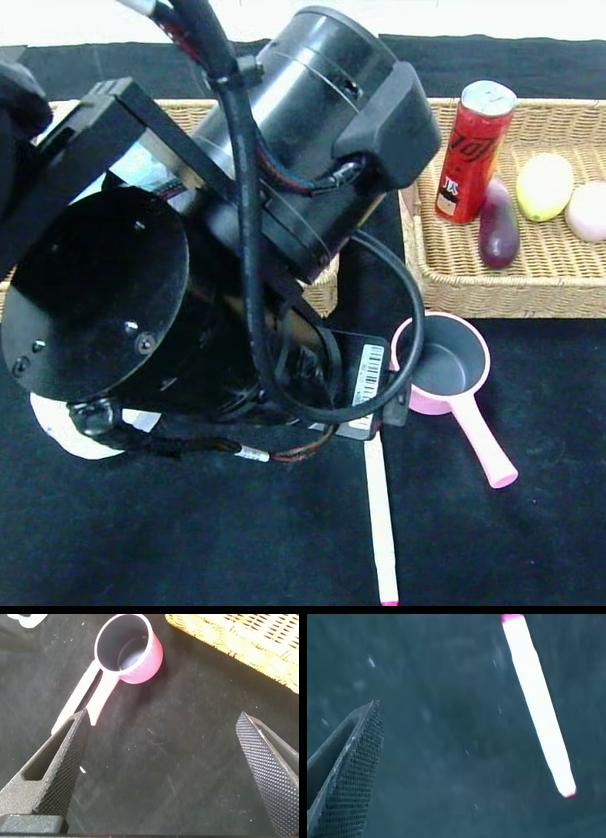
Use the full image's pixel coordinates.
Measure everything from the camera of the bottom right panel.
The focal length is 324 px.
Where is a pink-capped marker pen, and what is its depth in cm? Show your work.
Pixel: (537, 698)
Opposite edges: (528, 707), (551, 700)
Size in pixels = √((551 - 528)² + (707 - 700)²) = 24 px
True size ≈ 1.7 cm
Depth = focal length · true size / size in pixels = 324 · 1.7 / 24 = 22.9 cm
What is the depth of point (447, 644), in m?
0.20
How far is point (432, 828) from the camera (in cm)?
25.1
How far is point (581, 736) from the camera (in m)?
0.25
